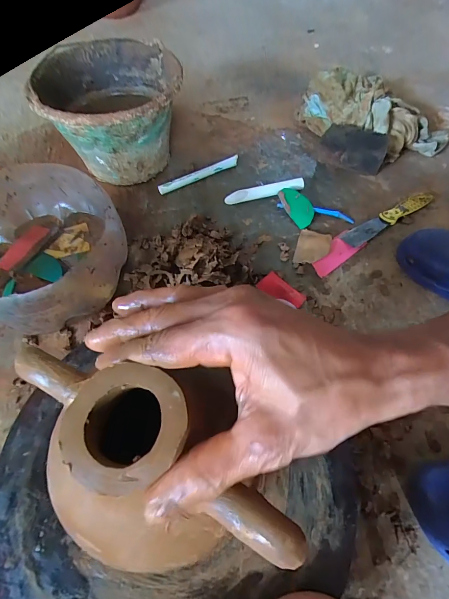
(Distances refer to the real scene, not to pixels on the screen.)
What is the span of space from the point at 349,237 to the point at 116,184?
17.92 inches

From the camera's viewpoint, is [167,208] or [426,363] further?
[167,208]

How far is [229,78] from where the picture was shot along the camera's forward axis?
0.819 metres

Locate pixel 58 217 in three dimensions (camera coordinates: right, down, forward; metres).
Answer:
(-0.288, -0.143, 0.579)

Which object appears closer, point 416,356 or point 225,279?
point 416,356

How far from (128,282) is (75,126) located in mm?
253

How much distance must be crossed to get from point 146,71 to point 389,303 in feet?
2.050

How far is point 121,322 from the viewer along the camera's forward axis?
0.206m

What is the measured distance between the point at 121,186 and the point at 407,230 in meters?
0.537

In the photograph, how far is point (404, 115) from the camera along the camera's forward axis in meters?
0.632

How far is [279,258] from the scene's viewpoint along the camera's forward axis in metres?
0.560

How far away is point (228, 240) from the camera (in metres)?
0.571

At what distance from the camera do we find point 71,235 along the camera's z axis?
56.0cm

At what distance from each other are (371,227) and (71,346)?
523 mm

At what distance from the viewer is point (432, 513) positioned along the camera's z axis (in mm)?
335

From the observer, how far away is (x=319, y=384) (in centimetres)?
15.8

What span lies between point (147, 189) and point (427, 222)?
0.523m

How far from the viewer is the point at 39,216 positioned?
22.49 inches

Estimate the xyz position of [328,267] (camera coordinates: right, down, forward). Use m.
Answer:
(0.172, -0.053, 0.549)

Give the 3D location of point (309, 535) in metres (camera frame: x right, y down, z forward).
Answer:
(0.076, 0.210, 0.296)

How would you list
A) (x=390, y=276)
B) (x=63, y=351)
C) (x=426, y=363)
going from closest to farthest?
(x=426, y=363) → (x=63, y=351) → (x=390, y=276)

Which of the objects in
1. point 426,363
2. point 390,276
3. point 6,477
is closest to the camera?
point 426,363

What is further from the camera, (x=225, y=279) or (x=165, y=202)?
(x=165, y=202)
